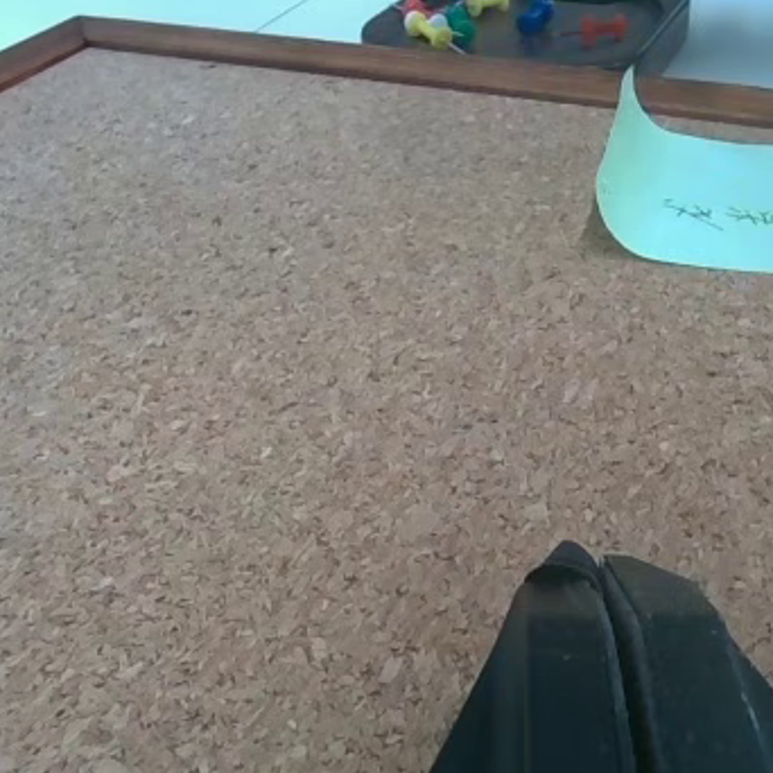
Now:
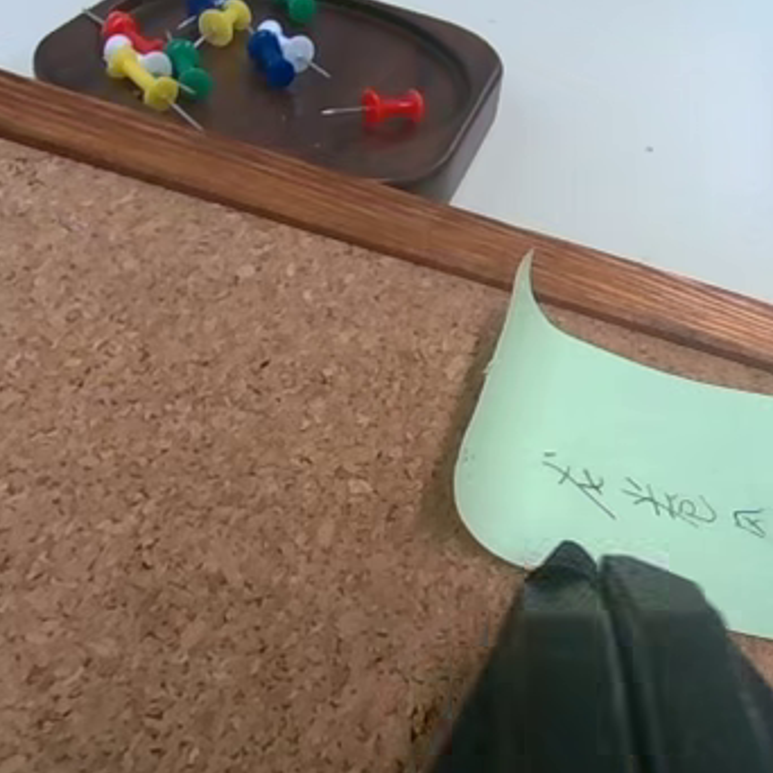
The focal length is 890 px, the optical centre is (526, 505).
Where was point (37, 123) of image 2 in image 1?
[337, 59]
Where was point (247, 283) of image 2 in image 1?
[469, 124]
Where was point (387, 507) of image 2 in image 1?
[558, 220]
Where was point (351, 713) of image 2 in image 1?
[530, 304]
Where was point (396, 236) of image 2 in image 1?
[571, 89]
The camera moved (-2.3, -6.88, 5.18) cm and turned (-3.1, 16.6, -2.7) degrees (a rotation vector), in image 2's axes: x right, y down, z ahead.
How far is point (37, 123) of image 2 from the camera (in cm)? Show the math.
In image 1: (337, 59)
Lens distortion: too large to triangulate
Depth by eye ≈ 15.7 cm
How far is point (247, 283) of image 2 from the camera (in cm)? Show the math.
In image 1: (469, 124)
Lens distortion: small
Corrected for the turn = (469, 124) rotated by (3.1, -16.6, 2.7) degrees = (214, 31)
Shift in y = 31 - 283 = -252 px
Pixels from centre = 31 - 505 = -474 px
Depth = (focal length × move down - pixels from centre × move ahead) / shift = (890 × (-6.88) - (-474) × 5.18) / (-252) = (-6123.2 - (-2455.32)) / (-252) = -3667.88 / (-252) = 14.6 cm
